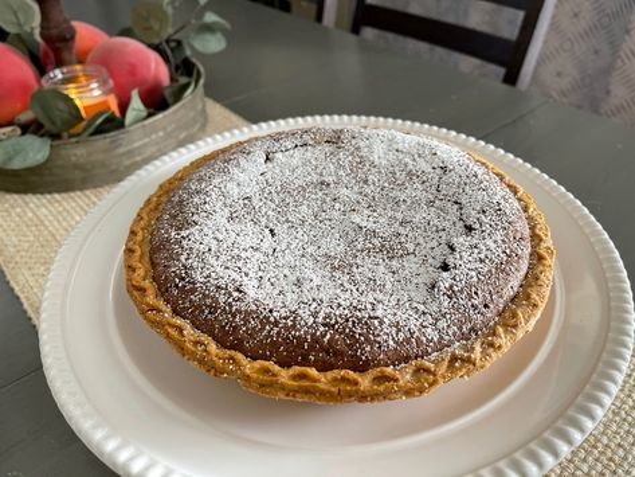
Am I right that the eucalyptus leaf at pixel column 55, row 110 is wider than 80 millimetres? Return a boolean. false
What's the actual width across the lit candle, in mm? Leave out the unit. 69
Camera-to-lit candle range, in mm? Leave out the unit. 881
